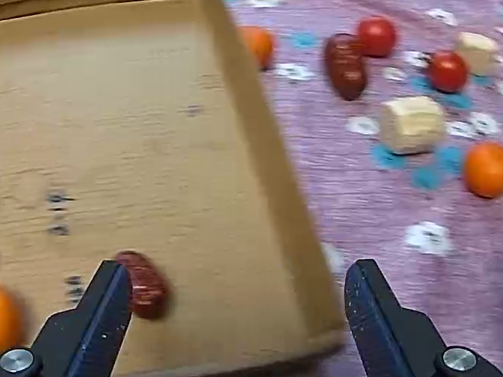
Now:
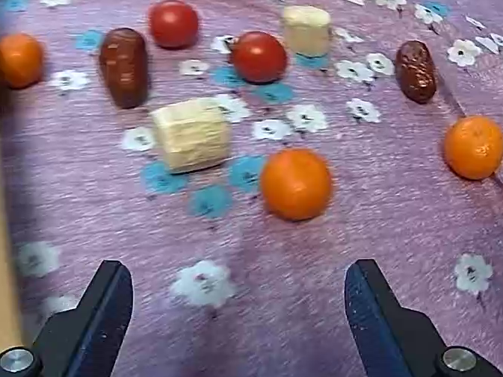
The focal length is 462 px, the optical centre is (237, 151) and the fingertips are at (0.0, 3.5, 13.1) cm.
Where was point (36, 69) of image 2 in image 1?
[265, 59]
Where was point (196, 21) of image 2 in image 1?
[394, 36]
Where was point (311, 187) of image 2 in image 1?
[502, 172]
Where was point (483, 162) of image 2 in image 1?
out of view
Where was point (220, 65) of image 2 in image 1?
[413, 74]
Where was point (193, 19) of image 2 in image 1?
[392, 34]
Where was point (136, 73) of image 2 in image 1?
[361, 72]
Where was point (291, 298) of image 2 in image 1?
[489, 256]
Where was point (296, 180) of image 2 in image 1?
[492, 166]
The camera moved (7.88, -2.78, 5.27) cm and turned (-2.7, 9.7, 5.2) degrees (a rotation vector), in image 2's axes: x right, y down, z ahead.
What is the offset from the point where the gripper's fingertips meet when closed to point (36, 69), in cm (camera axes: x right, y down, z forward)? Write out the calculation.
Match in image 1: (265, 59)
Lens distortion: too large to triangulate
Estimated depth: about 24.3 cm
Right of the camera: about -11.4 cm
Down from the camera: about -4.6 cm
Offset = (right, down, depth) - fingertips = (-11.4, -4.6, 24.3) - (0.0, 3.5, 13.1) = (-11.4, -8.1, 11.2) cm
Between the fingers? no
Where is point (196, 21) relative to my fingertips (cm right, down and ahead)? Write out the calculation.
Match in image 1: (394, 36)
Lens distortion: too large to triangulate
Estimated depth: about 27.6 cm
Right of the camera: about -2.5 cm
Down from the camera: about -8.0 cm
Offset = (right, down, depth) - fingertips = (-2.5, -8.0, 27.6) - (0.0, 3.5, 13.1) = (-2.5, -11.5, 14.5) cm
Between the fingers? no
